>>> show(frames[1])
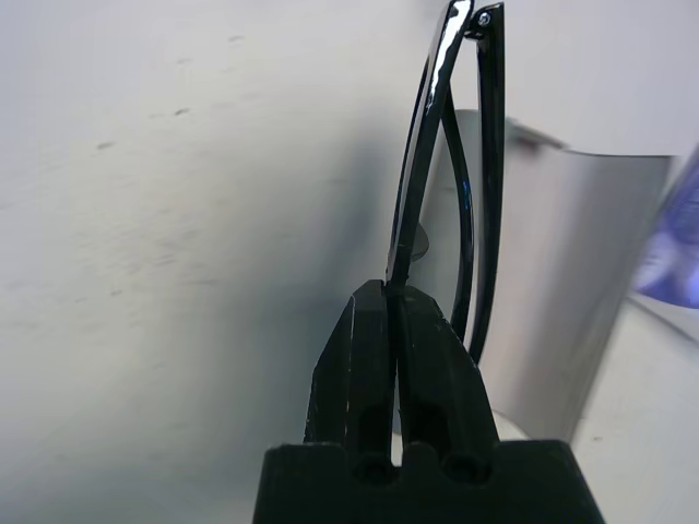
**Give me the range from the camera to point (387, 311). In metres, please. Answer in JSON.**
{"estimate_m": 0.11}

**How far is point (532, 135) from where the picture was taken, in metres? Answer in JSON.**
{"estimate_m": 0.20}

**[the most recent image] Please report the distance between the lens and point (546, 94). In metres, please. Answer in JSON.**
{"estimate_m": 0.20}

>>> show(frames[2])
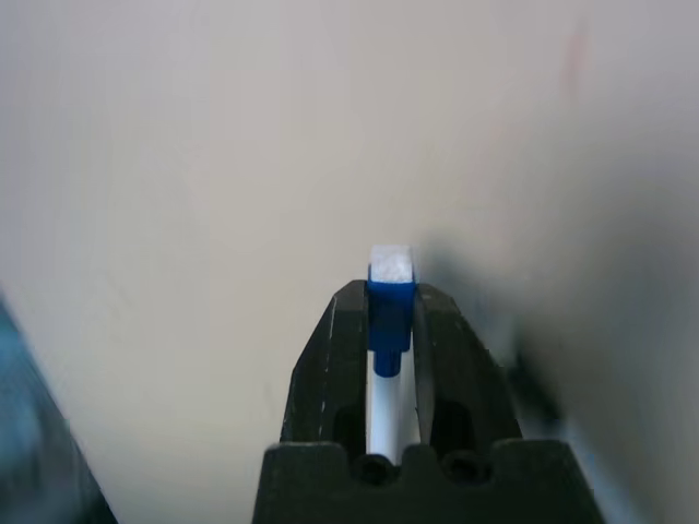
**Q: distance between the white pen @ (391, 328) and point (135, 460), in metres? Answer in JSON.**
{"estimate_m": 0.15}

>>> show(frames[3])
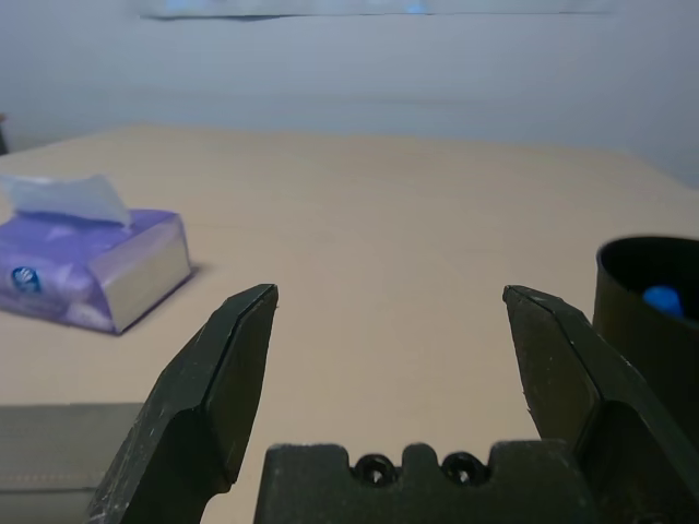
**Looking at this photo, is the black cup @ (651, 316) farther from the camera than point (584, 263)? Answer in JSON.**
{"estimate": false}

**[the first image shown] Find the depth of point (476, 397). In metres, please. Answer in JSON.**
{"estimate_m": 0.08}

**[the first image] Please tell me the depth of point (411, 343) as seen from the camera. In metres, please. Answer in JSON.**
{"estimate_m": 0.09}

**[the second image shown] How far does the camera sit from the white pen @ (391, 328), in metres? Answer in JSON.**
{"estimate_m": 0.12}

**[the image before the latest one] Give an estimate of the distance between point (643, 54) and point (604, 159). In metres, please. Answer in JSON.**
{"estimate_m": 0.03}

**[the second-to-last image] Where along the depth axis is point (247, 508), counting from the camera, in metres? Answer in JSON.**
{"estimate_m": 0.19}

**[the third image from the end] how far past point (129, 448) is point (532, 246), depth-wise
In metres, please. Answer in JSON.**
{"estimate_m": 0.04}

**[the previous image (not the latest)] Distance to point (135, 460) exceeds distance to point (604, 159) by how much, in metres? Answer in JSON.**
{"estimate_m": 0.06}

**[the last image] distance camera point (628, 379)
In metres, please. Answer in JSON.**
{"estimate_m": 0.08}

